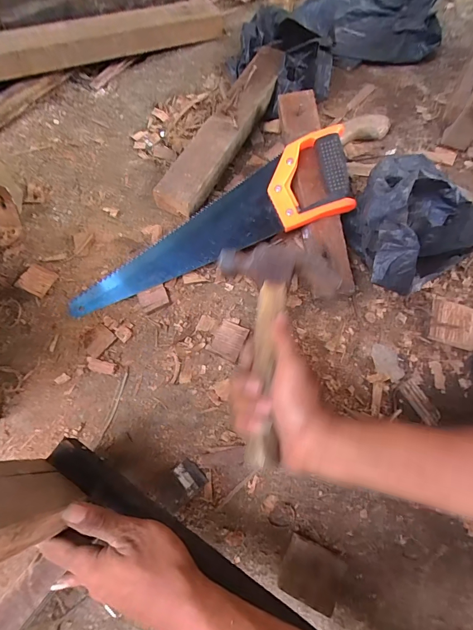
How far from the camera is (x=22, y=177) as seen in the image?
0.53 metres

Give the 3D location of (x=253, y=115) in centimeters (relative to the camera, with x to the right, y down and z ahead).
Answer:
(2.6, -30.3, 51.9)

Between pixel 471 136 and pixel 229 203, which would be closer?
pixel 229 203

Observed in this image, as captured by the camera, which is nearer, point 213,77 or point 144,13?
point 144,13

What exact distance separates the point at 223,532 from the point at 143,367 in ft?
0.69

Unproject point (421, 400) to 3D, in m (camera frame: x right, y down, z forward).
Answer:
(0.229, 0.105, 0.420)

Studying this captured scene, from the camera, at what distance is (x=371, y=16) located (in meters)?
0.64

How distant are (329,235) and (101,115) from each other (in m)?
0.44

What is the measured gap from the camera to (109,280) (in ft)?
1.54

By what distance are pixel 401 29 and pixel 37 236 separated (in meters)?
0.73

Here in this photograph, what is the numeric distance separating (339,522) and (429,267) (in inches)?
12.71

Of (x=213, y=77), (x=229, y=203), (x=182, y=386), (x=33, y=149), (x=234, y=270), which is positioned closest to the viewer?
(x=234, y=270)

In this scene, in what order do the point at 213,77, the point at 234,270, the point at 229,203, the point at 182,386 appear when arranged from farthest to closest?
the point at 213,77 > the point at 229,203 > the point at 182,386 > the point at 234,270

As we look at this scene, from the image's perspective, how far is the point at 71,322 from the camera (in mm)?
454

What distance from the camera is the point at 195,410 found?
0.42 m

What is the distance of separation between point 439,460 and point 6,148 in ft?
2.32

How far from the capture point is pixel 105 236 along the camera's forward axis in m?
0.50

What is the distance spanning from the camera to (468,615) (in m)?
0.35

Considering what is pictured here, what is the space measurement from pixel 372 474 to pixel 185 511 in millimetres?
223

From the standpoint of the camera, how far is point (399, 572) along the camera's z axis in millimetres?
365

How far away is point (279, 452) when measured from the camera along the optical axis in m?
0.28

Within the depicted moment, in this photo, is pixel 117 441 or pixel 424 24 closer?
pixel 117 441

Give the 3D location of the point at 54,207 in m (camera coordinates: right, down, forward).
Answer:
(-0.275, -0.163, 0.516)
